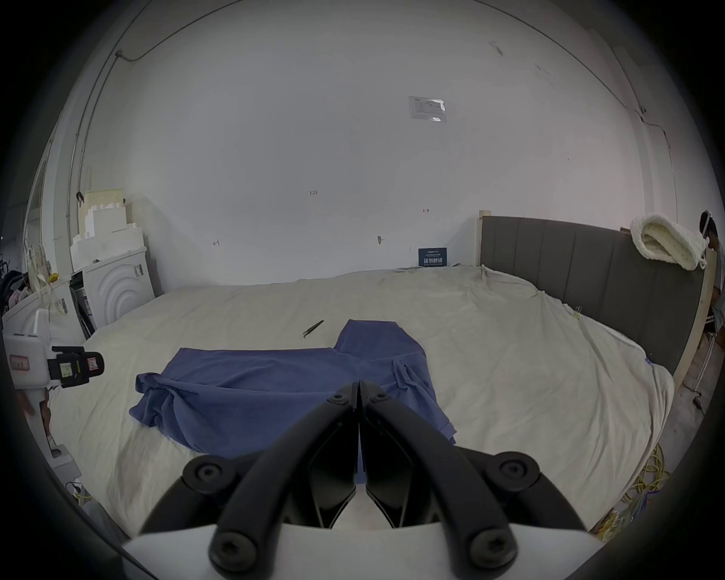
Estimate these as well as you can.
Looking at this photo, what's the depth of the spot at (386, 294)?
80.3 cm.
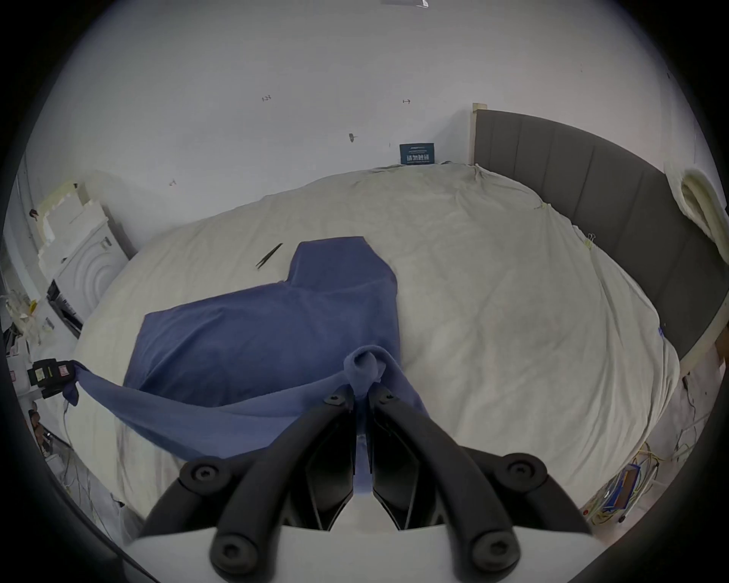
Looking at this photo, what's the depth of the spot at (242, 323)?
30.9 cm.
